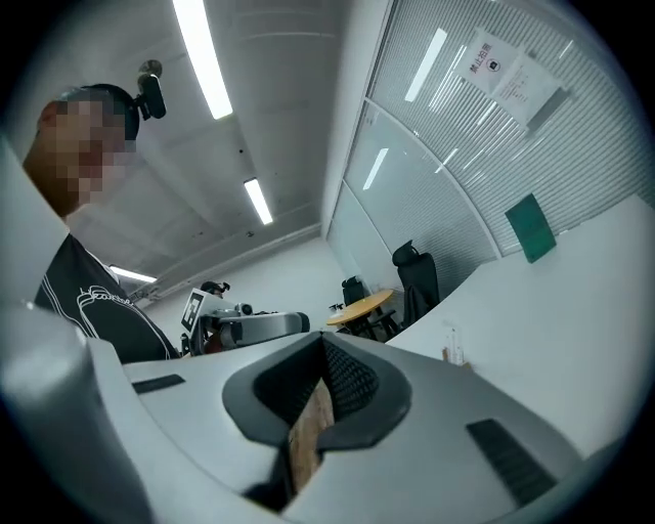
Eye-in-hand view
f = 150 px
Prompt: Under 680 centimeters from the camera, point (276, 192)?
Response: yep

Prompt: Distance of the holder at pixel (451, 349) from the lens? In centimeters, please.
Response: approx. 28.0 centimeters

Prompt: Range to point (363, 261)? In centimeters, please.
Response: approx. 264.7 centimeters

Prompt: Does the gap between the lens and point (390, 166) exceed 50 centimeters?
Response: yep

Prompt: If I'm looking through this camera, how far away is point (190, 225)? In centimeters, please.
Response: approx. 301.1 centimeters

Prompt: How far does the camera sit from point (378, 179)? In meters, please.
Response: approx. 1.477 meters

